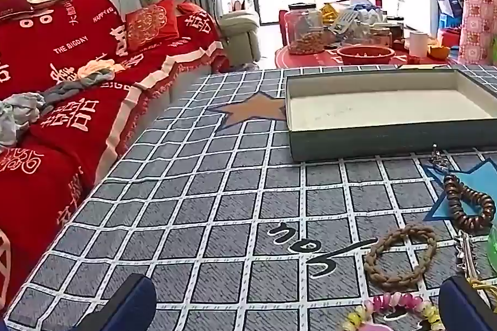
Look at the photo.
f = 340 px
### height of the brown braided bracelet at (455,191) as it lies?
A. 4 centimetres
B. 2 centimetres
B. 2 centimetres

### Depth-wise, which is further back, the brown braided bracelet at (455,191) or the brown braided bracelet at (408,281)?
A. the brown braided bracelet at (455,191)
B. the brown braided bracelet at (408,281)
A. the brown braided bracelet at (455,191)

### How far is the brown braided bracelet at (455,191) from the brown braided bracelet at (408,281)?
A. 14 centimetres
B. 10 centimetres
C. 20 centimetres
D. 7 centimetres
B. 10 centimetres

